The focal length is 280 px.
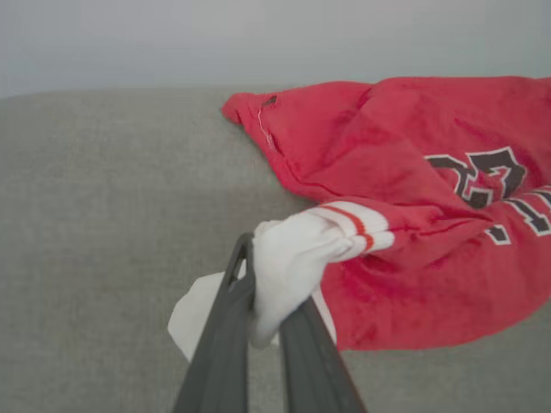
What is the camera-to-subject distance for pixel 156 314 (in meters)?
0.186

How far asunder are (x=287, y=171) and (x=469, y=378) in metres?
0.184

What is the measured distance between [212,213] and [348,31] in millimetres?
273

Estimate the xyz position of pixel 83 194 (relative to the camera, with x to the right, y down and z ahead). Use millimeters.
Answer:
(-158, -10, 224)

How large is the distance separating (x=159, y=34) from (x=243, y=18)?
9.4 centimetres

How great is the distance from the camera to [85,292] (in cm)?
18.9

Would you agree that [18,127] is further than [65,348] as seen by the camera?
Yes

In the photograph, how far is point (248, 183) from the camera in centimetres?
23.4

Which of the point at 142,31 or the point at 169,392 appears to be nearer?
the point at 169,392

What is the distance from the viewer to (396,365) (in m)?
0.181

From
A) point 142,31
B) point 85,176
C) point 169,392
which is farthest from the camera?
point 142,31

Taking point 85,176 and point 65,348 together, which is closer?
point 65,348

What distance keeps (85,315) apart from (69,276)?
0.105ft

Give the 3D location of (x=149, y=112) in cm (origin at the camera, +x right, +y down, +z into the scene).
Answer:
(-12.3, -9.2, 26.8)

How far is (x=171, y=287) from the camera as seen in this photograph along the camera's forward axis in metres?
0.193

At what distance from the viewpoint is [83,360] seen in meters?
0.171

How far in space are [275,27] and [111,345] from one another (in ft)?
1.111

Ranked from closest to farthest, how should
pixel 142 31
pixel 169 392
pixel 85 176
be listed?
pixel 169 392 → pixel 85 176 → pixel 142 31

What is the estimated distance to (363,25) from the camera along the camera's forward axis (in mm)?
326

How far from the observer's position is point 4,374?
0.164 meters

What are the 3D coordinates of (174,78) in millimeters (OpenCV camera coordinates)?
(-124, -157, 336)

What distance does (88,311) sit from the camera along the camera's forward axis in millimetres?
184

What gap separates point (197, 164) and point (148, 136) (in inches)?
2.31
